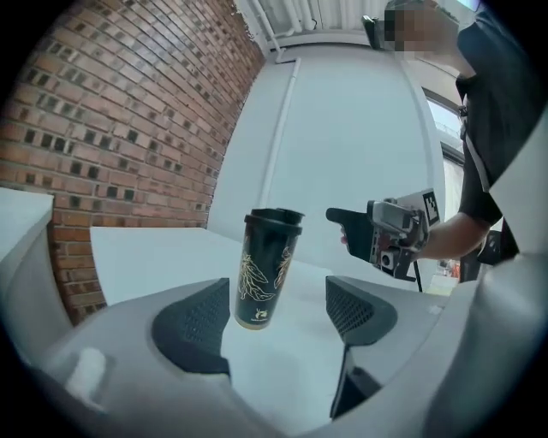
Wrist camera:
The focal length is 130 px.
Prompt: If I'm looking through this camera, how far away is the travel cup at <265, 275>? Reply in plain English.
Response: The travel cup at <265, 275> lies at roughly 15.9 cm from the camera.

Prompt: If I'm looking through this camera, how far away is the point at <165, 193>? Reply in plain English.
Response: The point at <165, 193> lies at roughly 52.6 cm from the camera.

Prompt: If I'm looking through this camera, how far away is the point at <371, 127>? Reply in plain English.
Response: The point at <371, 127> lies at roughly 53.8 cm from the camera.

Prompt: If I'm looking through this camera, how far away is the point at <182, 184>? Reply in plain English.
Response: The point at <182, 184> lies at roughly 60.6 cm from the camera.

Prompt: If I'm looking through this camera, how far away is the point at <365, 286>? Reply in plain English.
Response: The point at <365, 286> lies at roughly 6.5 cm from the camera.

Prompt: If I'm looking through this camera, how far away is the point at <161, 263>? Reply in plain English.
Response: The point at <161, 263> lies at roughly 25.9 cm from the camera.

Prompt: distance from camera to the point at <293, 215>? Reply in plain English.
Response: Along the camera's viewing axis, the point at <293, 215> is 16.3 cm out.

